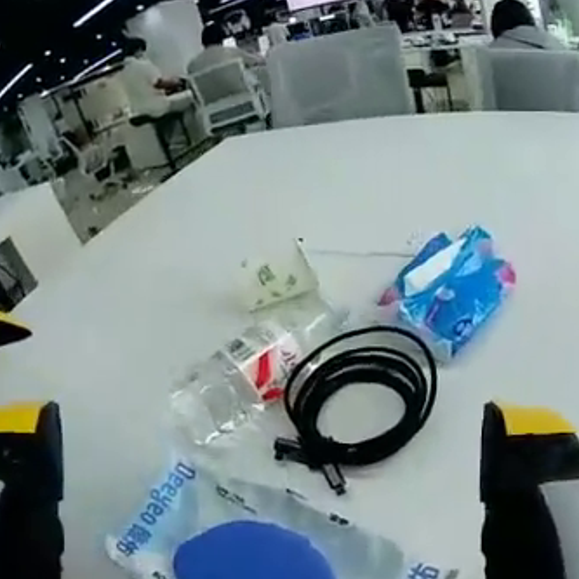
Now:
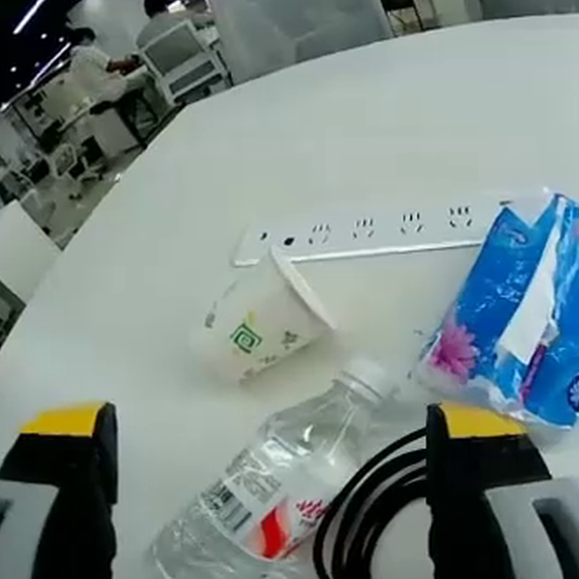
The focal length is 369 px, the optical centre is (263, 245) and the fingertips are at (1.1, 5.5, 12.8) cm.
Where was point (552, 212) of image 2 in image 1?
[465, 232]
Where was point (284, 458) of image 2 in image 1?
[278, 330]
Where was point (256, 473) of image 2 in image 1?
[260, 334]
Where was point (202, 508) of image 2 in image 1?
[221, 355]
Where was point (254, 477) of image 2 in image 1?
[260, 334]
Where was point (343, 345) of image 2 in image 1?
[322, 298]
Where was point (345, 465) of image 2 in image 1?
[313, 340]
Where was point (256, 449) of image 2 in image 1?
[262, 324]
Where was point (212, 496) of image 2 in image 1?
[232, 344]
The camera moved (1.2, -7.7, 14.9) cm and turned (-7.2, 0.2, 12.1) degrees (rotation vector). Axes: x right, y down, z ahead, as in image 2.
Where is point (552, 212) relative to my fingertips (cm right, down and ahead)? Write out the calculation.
In image 1: (465, 232)
Lens distortion: too large to triangulate
Depth ≈ 18.0 cm
Right of the camera ≈ 18.2 cm
Down from the camera ≈ -2.0 cm
From the fingertips = (right, down, depth) - fingertips = (18.2, -2.0, 18.0) - (1.1, 5.5, 12.8) = (17.1, -7.5, 5.2) cm
Between the fingers? no
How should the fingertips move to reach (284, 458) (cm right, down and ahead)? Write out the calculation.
In image 1: (278, 330)
Lens distortion: too large to triangulate
Depth ≈ 15.6 cm
Right of the camera ≈ 1.0 cm
Down from the camera ≈ 10.2 cm
From the fingertips = (right, down, depth) - fingertips = (1.0, 10.2, 15.6) - (1.1, 5.5, 12.8) = (-0.1, 4.7, 2.8) cm
Between the fingers? no
